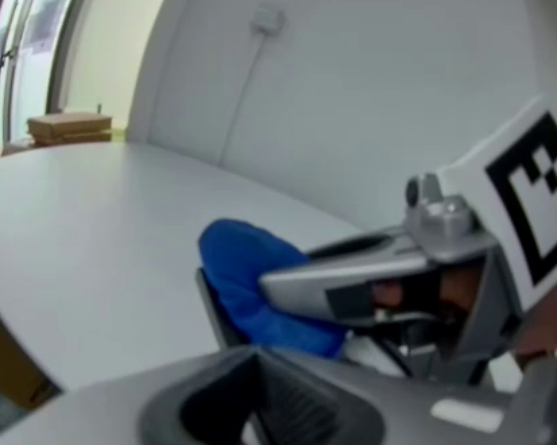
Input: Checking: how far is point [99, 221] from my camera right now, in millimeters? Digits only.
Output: 170
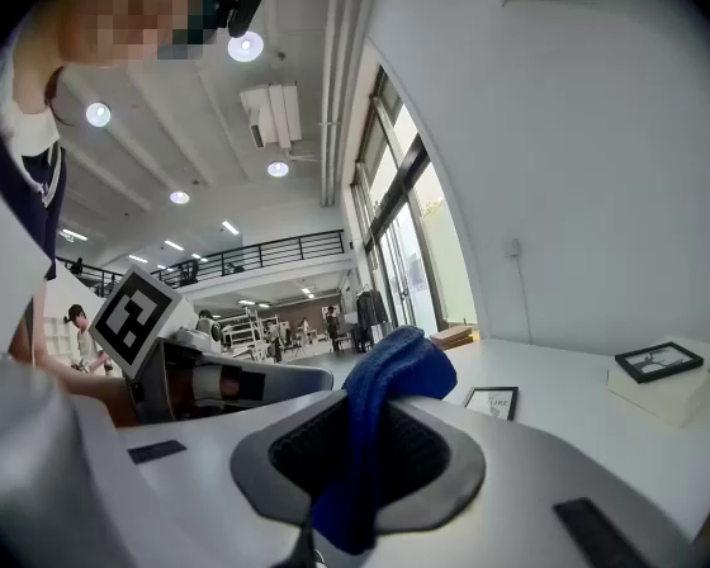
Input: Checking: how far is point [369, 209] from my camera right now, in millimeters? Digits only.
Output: 4045
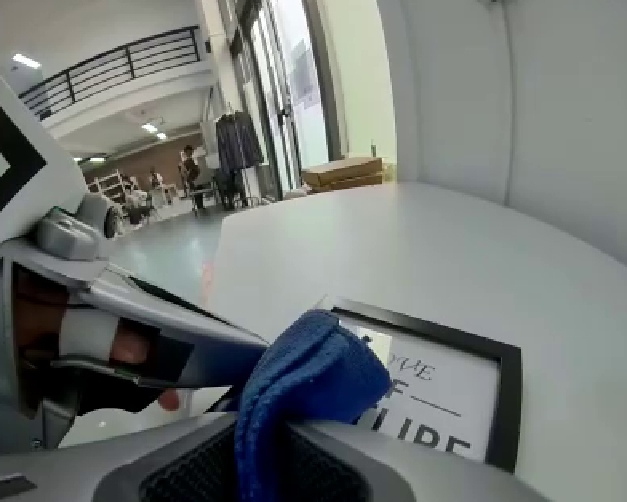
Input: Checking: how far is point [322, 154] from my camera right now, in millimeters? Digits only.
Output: 1927
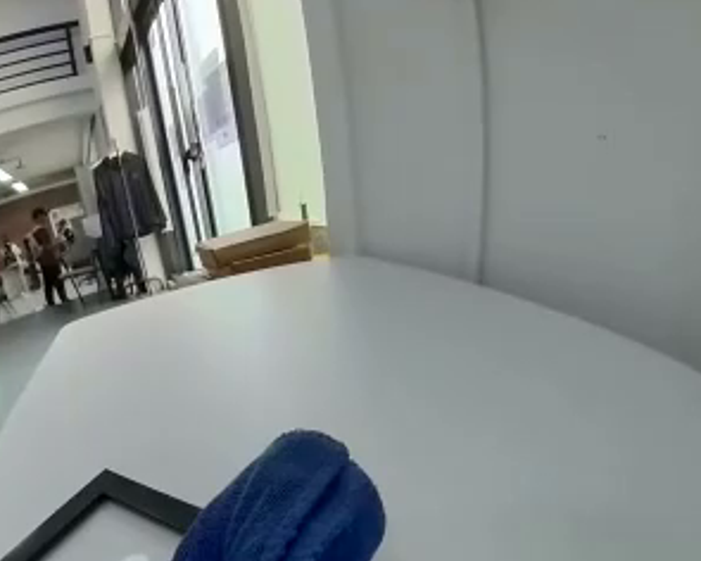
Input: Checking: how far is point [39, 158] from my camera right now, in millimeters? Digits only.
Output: 3484
